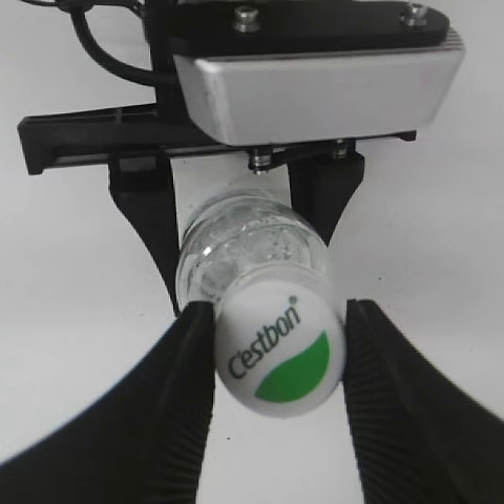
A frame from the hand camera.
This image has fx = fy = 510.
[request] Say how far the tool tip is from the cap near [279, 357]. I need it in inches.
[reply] Approximately 0.2 inches.
